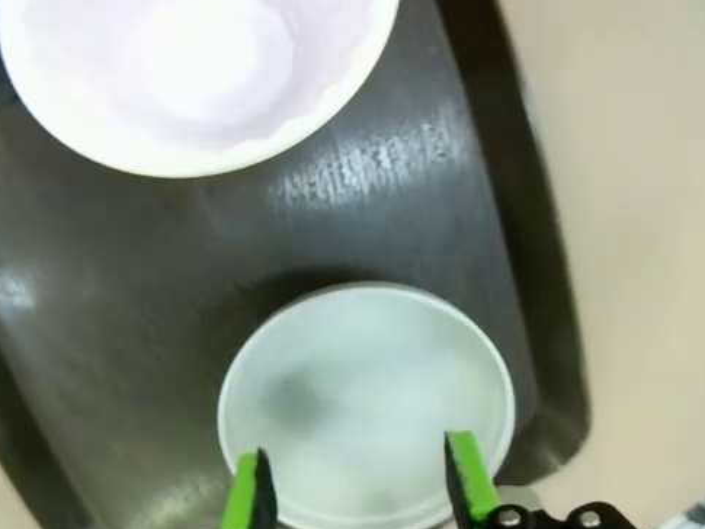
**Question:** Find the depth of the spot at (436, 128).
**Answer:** ~8.8 inches

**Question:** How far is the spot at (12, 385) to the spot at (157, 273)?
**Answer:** ~3.7 inches

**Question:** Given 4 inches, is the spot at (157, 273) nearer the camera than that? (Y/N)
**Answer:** N

